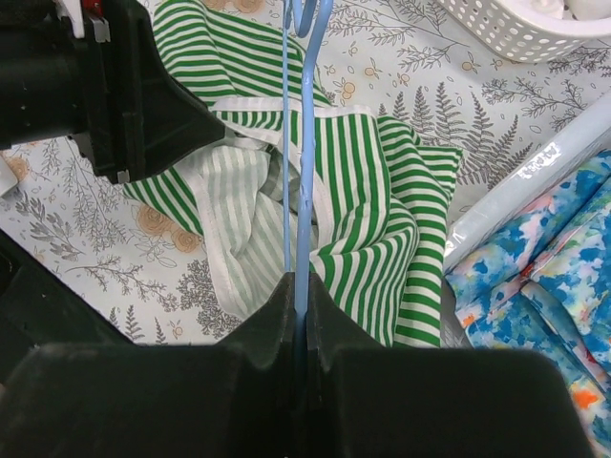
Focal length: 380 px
So how far away from us is point (0, 268) in this picture? Tell me briefly.
The scene depth at point (0, 268) is 39.0 cm.
Ranking point (50, 389) and the blue floral cloth at pixel (535, 249) by distance from the camera, which comes out farther? Answer in a sentence.
Comparing point (50, 389) with the blue floral cloth at pixel (535, 249), the object at greater depth is the blue floral cloth at pixel (535, 249).
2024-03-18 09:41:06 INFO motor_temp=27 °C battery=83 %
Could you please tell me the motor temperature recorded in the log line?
The recorded motor temperature is 27 °C.
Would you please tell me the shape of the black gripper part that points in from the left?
It is roughly triangular, tapering to a blunt point on the right.
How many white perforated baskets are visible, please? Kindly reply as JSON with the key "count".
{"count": 1}
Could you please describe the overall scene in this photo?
A camera looks down past black gripper parts and a blue cable at a surface covered with a pale botanical print. Crumpled striped fabric lies in the middle, with a colourful patterned fabric to the right. Part of a white perforated container is visible at the top right.
